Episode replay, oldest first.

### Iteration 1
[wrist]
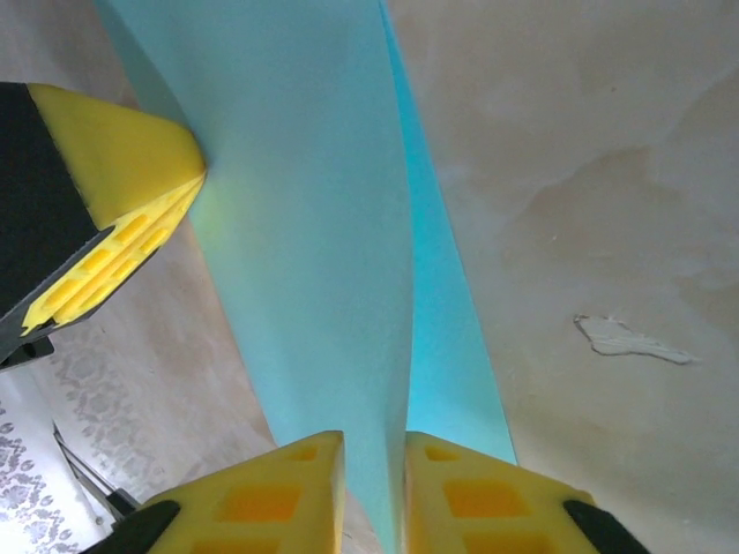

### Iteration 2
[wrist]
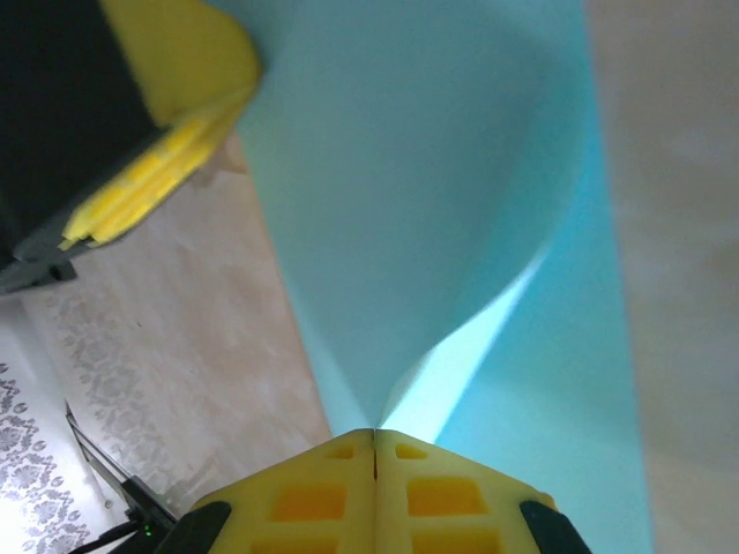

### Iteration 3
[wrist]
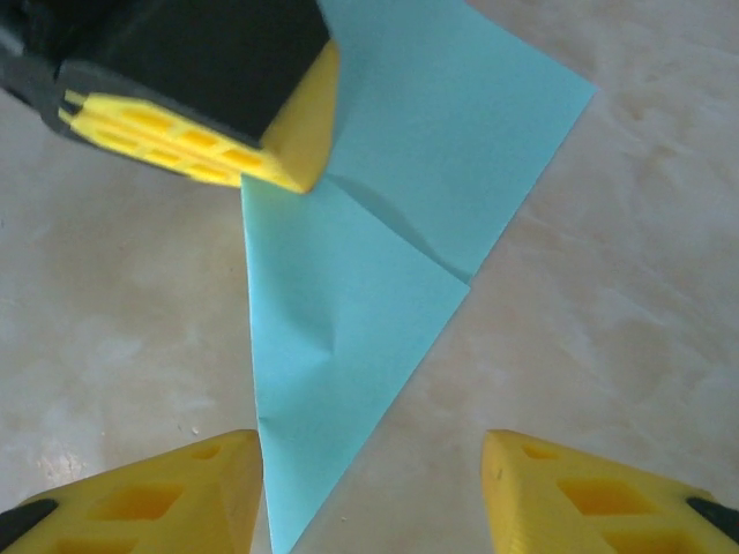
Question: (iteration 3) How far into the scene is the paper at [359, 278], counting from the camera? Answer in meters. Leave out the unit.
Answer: 0.149

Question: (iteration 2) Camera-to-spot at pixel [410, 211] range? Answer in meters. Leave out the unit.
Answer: 0.105

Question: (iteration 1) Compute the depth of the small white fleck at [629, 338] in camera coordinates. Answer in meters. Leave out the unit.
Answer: 0.074

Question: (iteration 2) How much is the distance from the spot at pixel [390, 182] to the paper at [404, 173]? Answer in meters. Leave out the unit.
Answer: 0.005

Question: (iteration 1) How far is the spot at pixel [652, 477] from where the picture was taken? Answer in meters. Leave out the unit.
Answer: 0.080

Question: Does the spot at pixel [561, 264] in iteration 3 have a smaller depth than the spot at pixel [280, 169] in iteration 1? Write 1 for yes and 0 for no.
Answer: 0

